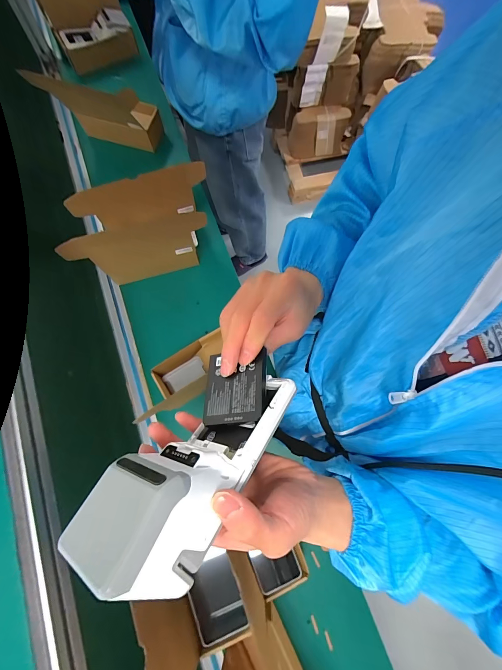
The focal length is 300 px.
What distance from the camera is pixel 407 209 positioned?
0.266m

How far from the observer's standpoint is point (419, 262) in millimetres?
249

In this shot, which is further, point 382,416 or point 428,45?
point 428,45

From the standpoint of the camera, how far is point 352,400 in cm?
35.2

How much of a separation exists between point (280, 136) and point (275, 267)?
0.786 m

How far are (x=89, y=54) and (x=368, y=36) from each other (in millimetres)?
1516

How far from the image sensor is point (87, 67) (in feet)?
3.382

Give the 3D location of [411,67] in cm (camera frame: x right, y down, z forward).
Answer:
(82.2, -136.8, 155.3)

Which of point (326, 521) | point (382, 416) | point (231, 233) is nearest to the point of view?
point (326, 521)

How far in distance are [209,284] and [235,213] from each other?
0.541 meters

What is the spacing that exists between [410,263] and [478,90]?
120mm

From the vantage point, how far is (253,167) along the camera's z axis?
97.2 centimetres

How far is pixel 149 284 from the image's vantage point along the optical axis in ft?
2.577

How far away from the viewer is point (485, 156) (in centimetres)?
21.1

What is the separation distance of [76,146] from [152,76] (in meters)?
0.398

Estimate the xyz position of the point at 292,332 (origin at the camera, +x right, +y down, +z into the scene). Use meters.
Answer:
(0.045, -0.003, 0.328)

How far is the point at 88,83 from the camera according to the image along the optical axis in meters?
1.062

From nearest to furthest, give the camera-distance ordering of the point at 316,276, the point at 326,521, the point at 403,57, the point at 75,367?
the point at 326,521 < the point at 316,276 < the point at 75,367 < the point at 403,57

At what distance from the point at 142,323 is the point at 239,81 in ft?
1.974

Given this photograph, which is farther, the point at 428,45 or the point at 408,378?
the point at 428,45

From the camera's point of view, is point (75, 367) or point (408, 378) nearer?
point (408, 378)

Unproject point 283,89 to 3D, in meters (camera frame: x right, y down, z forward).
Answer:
(0.175, -1.307, 1.614)

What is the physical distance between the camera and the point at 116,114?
0.818m
